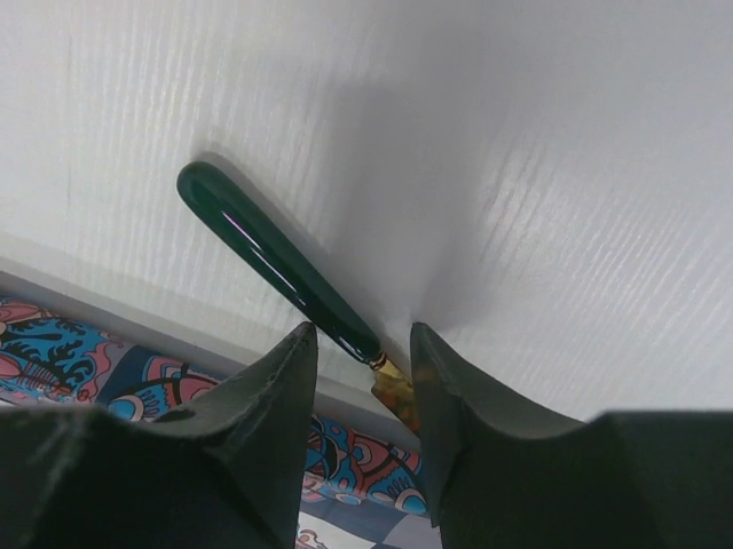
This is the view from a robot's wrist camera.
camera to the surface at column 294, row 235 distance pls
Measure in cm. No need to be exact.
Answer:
I'd estimate 14 cm.
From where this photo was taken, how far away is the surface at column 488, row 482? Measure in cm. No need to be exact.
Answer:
5 cm.
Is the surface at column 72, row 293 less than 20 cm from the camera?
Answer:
yes
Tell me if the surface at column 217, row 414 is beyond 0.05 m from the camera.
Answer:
yes
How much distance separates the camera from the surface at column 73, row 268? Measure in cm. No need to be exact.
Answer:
The camera is 15 cm from the surface at column 73, row 268.
